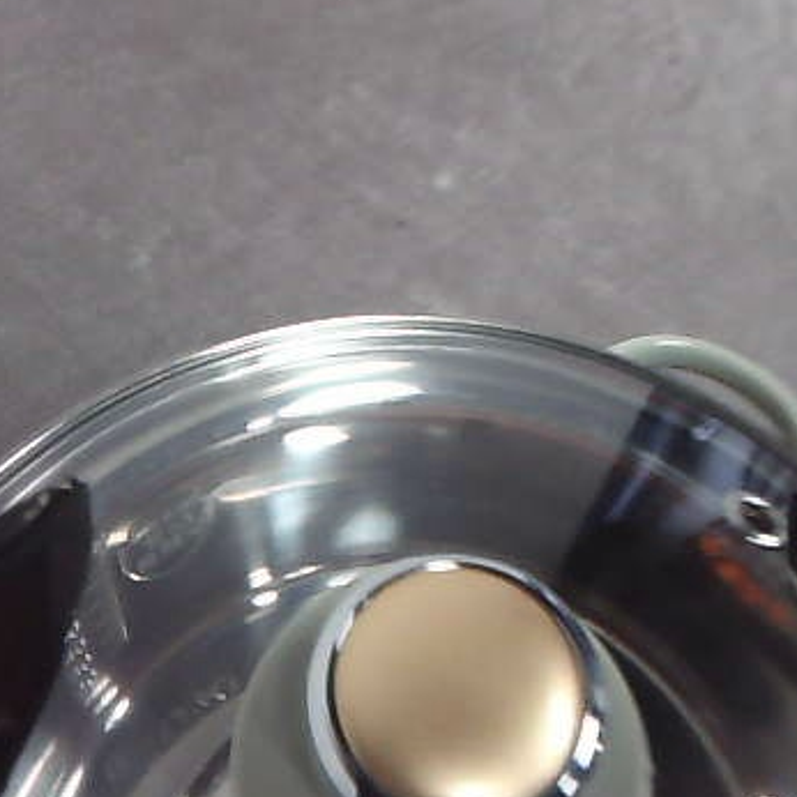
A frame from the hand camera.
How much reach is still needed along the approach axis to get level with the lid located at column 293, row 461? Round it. 5 inches
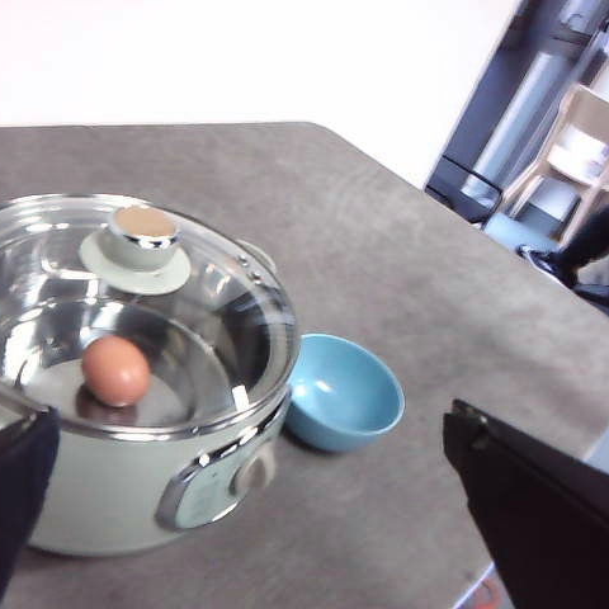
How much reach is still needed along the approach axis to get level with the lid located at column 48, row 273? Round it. 12 inches
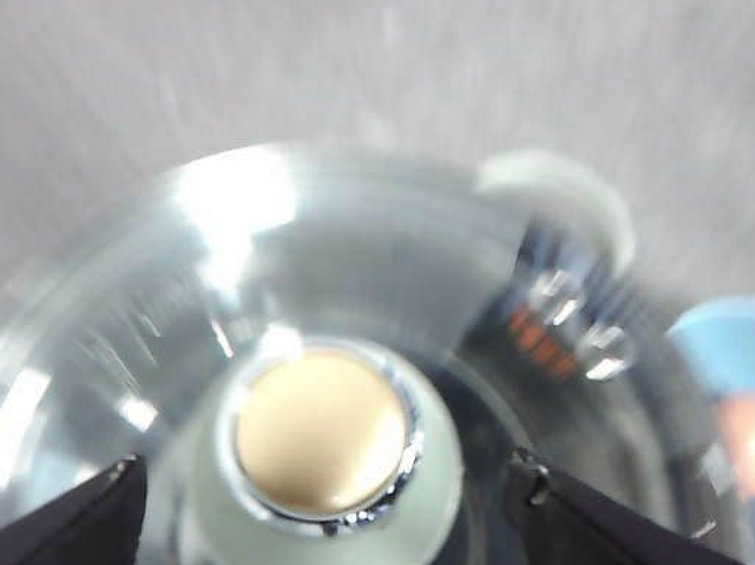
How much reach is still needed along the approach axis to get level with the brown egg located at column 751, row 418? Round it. 6 inches
